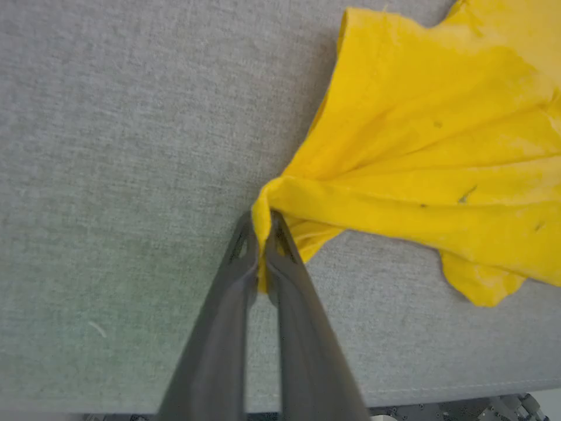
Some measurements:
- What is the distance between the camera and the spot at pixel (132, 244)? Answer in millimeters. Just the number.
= 96
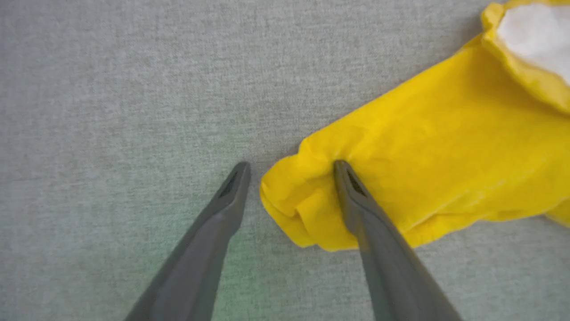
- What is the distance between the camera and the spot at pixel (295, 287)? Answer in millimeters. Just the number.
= 102
